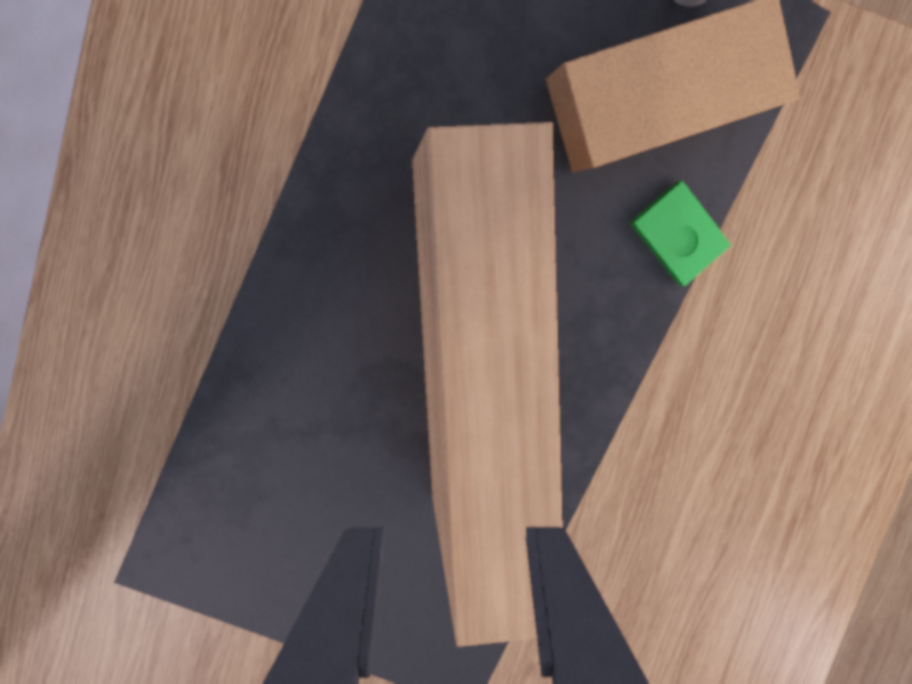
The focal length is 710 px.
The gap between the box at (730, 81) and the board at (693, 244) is 3.0 centimeters.
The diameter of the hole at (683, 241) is 2.3 centimeters.
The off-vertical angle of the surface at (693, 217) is 89 degrees.
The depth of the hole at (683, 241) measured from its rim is 0.3 centimeters.
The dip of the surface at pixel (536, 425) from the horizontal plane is 0 degrees.
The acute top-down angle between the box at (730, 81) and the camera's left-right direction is 18 degrees.
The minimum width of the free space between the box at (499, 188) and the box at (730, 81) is 5.3 centimeters.
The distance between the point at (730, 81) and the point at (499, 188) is 23.2 centimeters.
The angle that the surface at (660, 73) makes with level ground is 0 degrees.
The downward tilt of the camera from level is 78 degrees.
